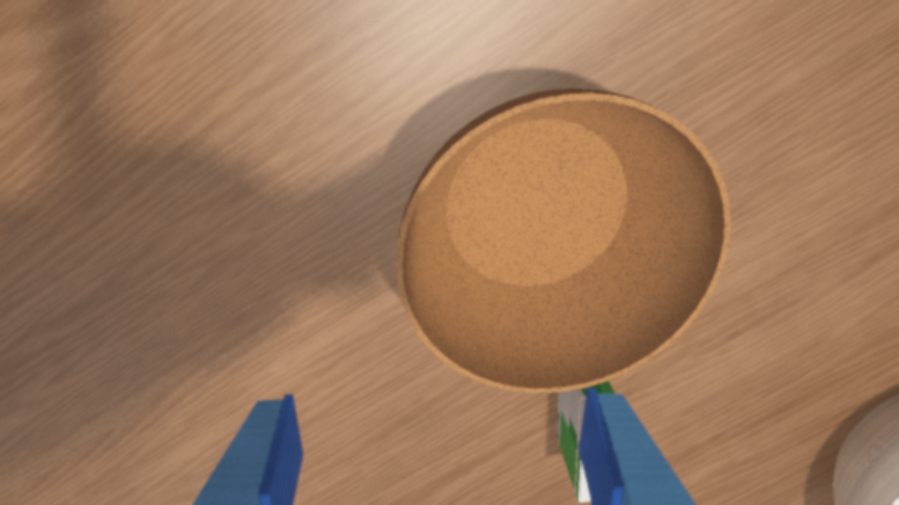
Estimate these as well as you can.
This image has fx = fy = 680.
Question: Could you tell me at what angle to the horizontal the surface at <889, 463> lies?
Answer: 85 degrees.

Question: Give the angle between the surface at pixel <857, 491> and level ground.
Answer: 83 degrees.

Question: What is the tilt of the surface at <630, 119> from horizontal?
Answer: 63 degrees.

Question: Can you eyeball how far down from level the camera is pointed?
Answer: 61 degrees.

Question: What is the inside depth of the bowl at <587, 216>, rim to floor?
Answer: 1.7 in.

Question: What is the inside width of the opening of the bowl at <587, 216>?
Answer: 4.2 in.

